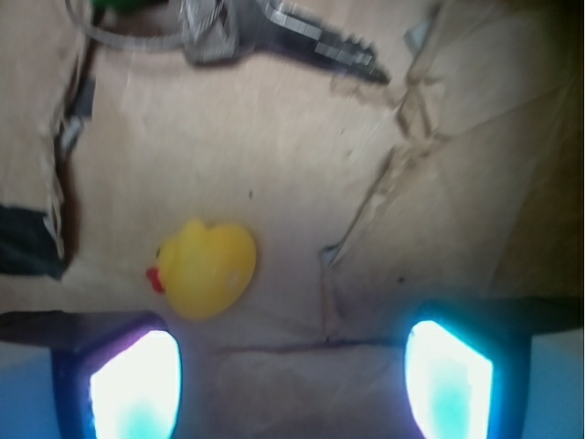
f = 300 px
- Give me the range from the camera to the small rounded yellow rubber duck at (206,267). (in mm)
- About 89 millimetres
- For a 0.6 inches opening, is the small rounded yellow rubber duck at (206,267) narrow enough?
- No
